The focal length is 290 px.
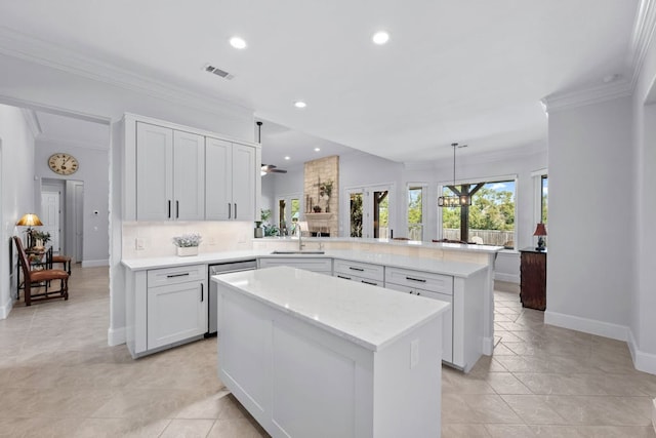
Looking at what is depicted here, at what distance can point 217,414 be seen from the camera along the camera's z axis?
1.97 m

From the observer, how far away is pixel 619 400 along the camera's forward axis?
2.15 meters

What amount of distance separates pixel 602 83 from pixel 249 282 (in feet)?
13.5

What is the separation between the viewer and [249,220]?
3906 millimetres

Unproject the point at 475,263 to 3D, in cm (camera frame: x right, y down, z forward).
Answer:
(146, 44, 294)

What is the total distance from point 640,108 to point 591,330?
2.36m

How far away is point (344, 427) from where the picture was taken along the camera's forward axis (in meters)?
1.23

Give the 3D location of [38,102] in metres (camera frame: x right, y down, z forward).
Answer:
(-2.62, -1.06, 2.67)

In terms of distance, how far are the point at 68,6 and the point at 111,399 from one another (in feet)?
9.35

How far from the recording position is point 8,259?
405 cm

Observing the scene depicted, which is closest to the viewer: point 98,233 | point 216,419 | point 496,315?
point 216,419

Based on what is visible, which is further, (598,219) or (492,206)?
(492,206)

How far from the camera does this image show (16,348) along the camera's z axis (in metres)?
2.91

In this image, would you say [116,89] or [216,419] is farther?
[116,89]

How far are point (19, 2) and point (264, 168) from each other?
14.2 ft

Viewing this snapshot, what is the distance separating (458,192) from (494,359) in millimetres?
5117

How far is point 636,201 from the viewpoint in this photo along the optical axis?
2.86 metres

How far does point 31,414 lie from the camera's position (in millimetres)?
1970

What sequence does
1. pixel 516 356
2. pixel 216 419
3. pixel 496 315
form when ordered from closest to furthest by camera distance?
pixel 216 419 < pixel 516 356 < pixel 496 315

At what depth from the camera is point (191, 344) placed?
3049 millimetres

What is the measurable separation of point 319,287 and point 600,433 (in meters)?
1.95

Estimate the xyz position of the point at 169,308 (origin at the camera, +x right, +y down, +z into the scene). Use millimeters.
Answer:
(-1535, 865, 2859)

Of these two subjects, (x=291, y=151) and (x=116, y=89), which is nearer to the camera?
(x=116, y=89)
